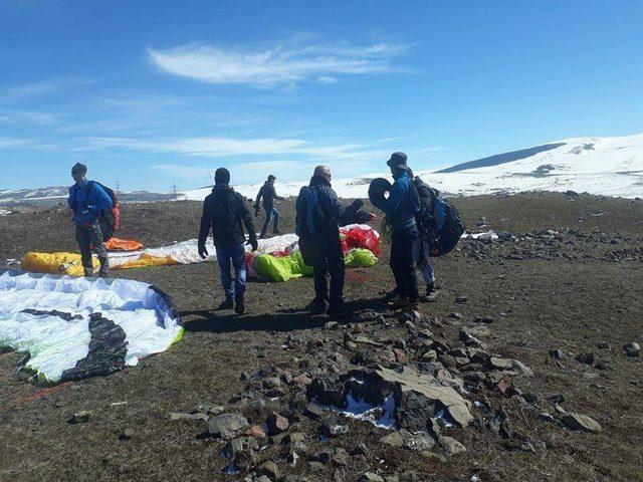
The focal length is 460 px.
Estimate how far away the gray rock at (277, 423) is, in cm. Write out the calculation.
Opposite edges: (265, 423), (289, 423)
Physical size ≈ 19.7 cm
Apparent size = 289 - 265 = 24 px
Depth = focal length · physical size / apparent size = 460 · 19.7 / 24 = 377.6 cm
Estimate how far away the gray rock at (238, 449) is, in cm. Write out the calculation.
Opposite edges: (221, 452), (259, 444)
Physical size ≈ 29.3 cm
Apparent size = √((259 - 221)² + (452 - 444)²) = 39 px
Depth = focal length · physical size / apparent size = 460 · 29.3 / 39 = 345.6 cm
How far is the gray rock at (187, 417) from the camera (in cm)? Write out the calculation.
Opposite edges: (169, 416), (208, 416)
Physical size ≈ 34.7 cm
Apparent size = 208 - 169 = 39 px
Depth = focal length · physical size / apparent size = 460 · 34.7 / 39 = 409.3 cm
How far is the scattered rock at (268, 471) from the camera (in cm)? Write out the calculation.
Opposite edges: (272, 461), (272, 481)
Physical size ≈ 14.7 cm
Apparent size = 481 - 461 = 20 px
Depth = focal length · physical size / apparent size = 460 · 14.7 / 20 = 338.1 cm
